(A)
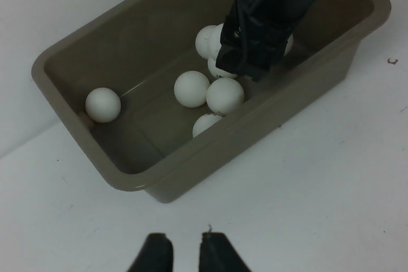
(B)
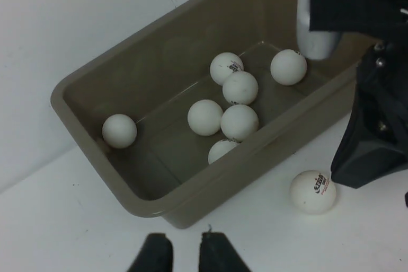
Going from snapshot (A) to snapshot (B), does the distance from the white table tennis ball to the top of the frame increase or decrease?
Increase.
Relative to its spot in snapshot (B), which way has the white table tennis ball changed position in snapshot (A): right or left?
Left.
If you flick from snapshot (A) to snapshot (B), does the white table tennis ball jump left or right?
Right.
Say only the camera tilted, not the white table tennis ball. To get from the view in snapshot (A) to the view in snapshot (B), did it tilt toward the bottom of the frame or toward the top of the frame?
Toward the top of the frame.
